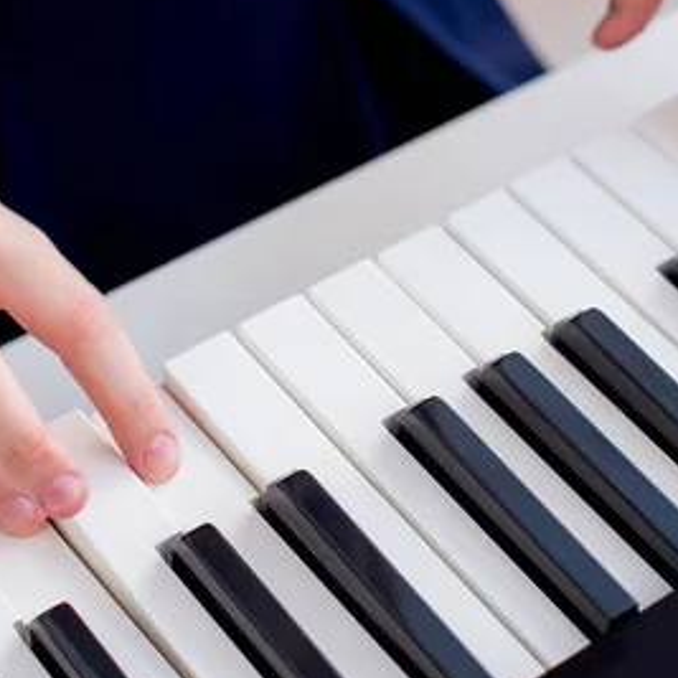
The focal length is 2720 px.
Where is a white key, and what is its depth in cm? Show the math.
Location: (311, 450)
Opposite edges: (186, 351), (537, 676)
Size in pixels = √((537 − 186)² + (676 − 351)²) = 478 px
Real size ≈ 14.1 cm
Depth = focal length × real size / size in pixels = 2720 × 14.1 / 478 = 80.2 cm
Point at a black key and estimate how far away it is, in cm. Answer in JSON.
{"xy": [377, 595], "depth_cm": 77.0}
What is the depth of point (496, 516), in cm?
78.6
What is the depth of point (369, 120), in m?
1.173
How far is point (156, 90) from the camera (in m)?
1.132
